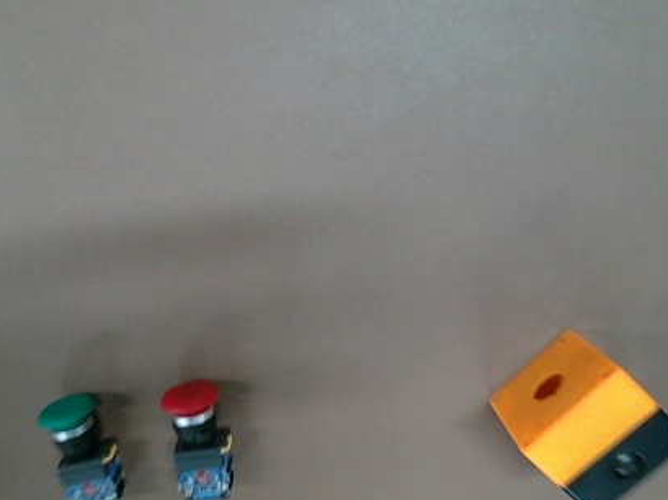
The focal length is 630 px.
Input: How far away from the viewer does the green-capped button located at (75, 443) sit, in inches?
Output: 17 in.
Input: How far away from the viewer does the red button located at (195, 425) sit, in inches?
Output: 16 in.
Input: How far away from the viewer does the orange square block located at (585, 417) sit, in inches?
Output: 14 in.
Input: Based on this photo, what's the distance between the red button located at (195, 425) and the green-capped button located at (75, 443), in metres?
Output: 0.08 m.
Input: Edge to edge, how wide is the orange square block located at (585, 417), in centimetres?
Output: 9 cm.
